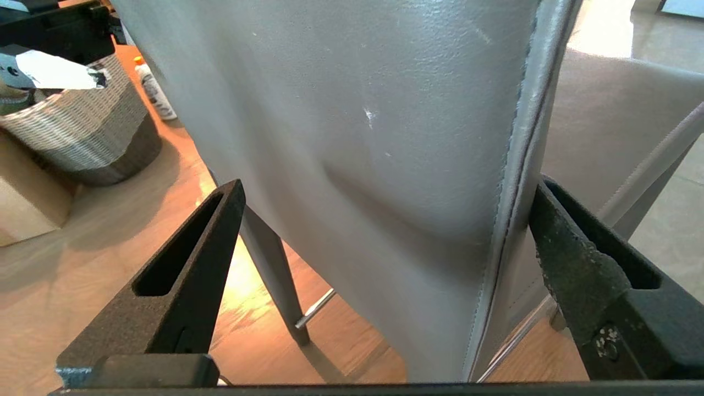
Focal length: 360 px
Which one is deeper in the image, point (273, 272) or point (549, 359)? Point (549, 359)
How much distance separates the camera from point (531, 367)? 69.1 centimeters
depth of point (163, 212) 113.1 centimeters
Tell me: point (119, 273) or point (238, 329), which is nearer the camera? Point (238, 329)
In this picture, how far from the camera is point (62, 340)? 85.1 centimeters
How much is the distance from point (273, 272) to point (163, 212)? 74.7 centimeters
